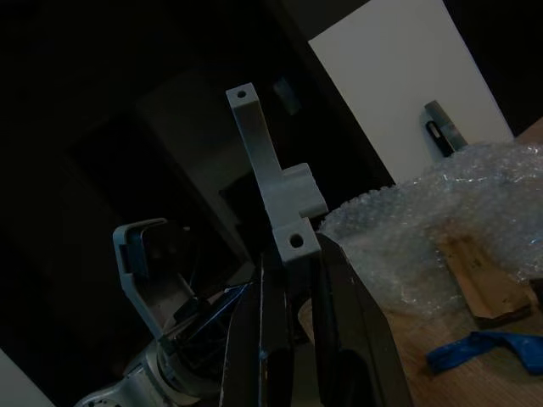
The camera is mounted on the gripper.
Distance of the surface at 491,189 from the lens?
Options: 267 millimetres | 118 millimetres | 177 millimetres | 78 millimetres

267 millimetres

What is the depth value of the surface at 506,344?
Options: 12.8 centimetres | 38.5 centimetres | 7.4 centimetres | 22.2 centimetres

22.2 centimetres

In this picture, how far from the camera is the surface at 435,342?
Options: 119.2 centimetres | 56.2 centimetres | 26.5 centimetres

26.5 centimetres

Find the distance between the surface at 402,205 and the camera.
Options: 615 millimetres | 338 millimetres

338 millimetres

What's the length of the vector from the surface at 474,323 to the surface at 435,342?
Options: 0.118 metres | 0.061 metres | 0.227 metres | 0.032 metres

0.032 metres

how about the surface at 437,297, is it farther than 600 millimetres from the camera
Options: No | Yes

No

